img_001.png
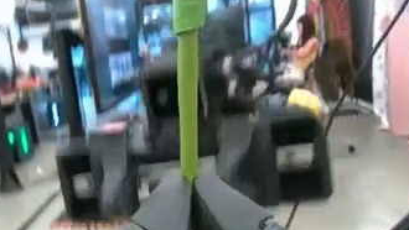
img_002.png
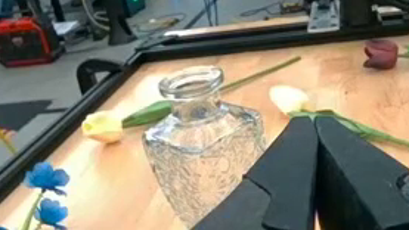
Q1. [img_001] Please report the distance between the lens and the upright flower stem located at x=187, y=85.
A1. 92 millimetres

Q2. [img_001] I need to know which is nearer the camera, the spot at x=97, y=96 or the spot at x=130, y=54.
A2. The spot at x=97, y=96

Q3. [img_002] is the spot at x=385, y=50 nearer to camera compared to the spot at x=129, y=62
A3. Yep

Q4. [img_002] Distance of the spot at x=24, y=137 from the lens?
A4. 2894 millimetres

